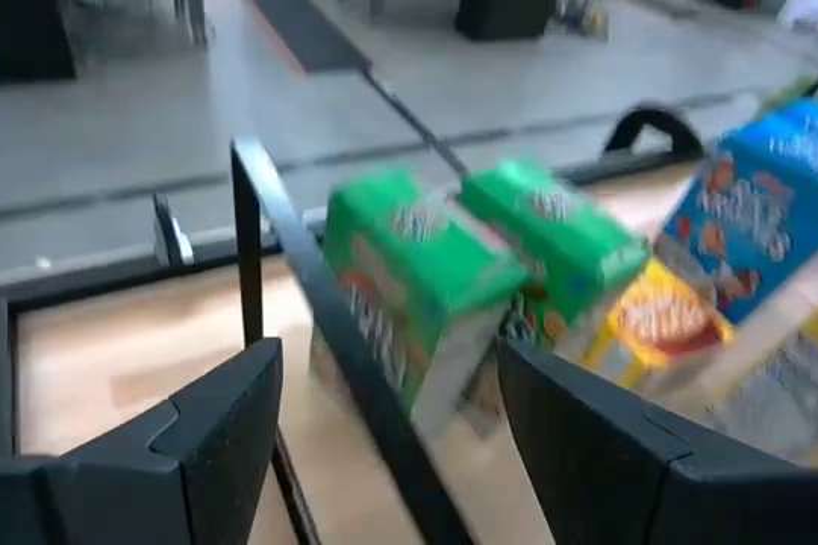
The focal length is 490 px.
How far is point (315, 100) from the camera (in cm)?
250.2
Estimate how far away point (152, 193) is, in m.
1.82
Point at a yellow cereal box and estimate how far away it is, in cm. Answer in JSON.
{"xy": [664, 330], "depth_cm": 27.8}
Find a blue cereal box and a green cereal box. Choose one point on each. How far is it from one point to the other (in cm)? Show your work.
Blue cereal box: at (749, 227), depth ≈ 29.4 cm
Green cereal box: at (432, 274), depth ≈ 16.8 cm
Difference in the image plane ≈ 21.5 cm
Depth difference = 29.4 - 16.8 = 12.6 cm
Total distance = √(difference in the image plane² + depth difference²) = √(21.5² + 12.6²) = 24.9 cm
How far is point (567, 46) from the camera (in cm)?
350.1
